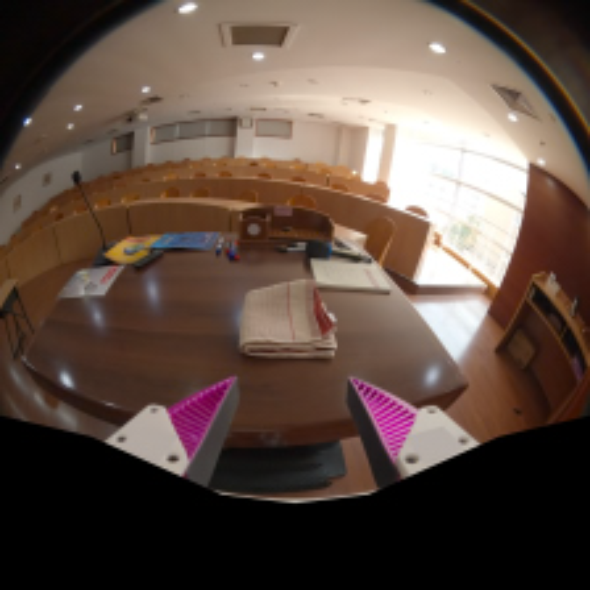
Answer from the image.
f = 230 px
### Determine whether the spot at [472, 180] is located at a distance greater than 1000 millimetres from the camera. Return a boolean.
true

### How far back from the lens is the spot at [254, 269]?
roughly 74.1 centimetres

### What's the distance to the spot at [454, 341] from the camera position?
roughly 203.3 centimetres

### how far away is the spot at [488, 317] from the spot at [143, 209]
roughly 503.5 centimetres

